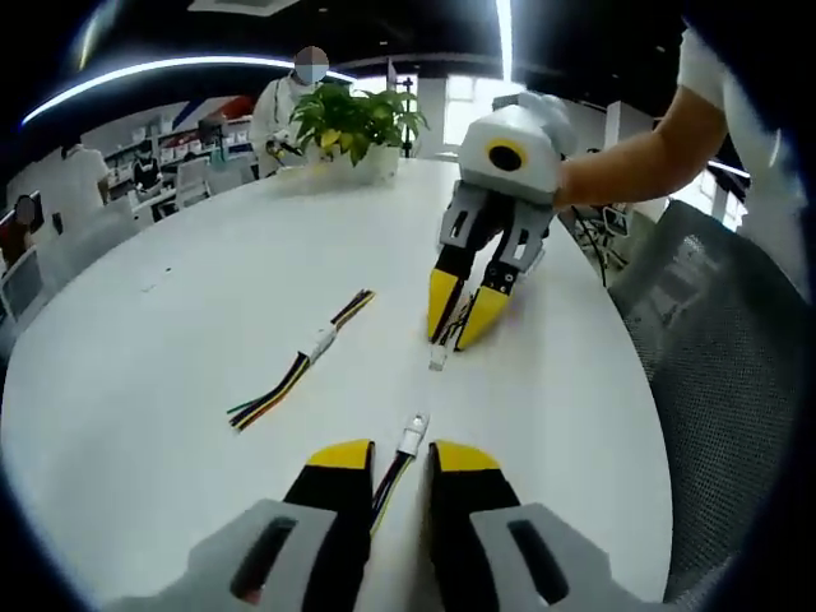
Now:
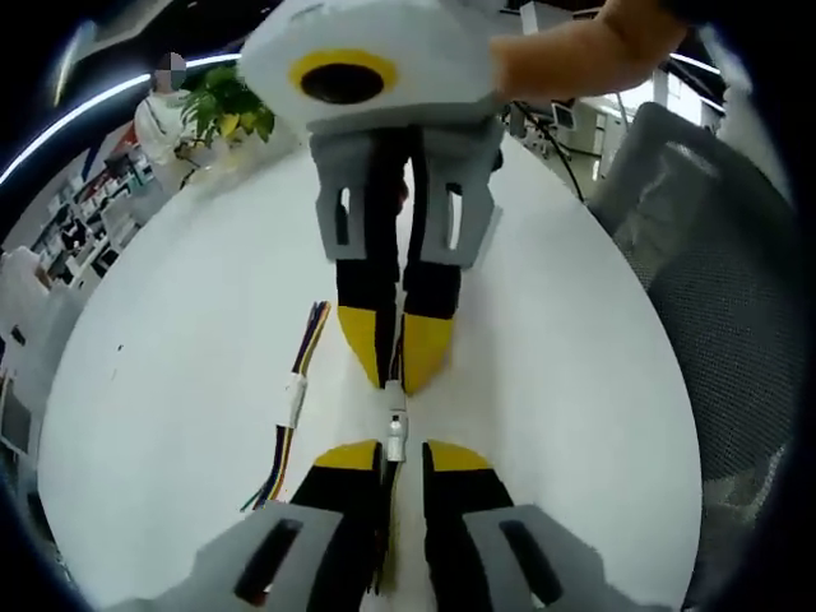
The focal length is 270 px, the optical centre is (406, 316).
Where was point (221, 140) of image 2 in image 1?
[315, 149]
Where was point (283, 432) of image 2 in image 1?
[302, 361]
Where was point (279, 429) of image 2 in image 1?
[300, 356]
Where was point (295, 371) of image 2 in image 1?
[332, 323]
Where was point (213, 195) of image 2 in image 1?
[290, 194]
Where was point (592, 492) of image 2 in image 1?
[561, 494]
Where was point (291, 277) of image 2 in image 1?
[347, 269]
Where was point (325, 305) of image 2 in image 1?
[371, 292]
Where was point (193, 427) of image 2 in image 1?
[215, 341]
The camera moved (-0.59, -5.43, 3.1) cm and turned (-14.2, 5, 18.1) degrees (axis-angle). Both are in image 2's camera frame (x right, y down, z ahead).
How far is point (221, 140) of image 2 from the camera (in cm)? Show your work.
Match in image 1: (315, 149)
Lens distortion: too large to triangulate
Depth ≈ 45.0 cm
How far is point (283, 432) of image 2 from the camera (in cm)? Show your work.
Match in image 1: (302, 361)
Lens distortion: too large to triangulate
Depth ≈ 12.9 cm
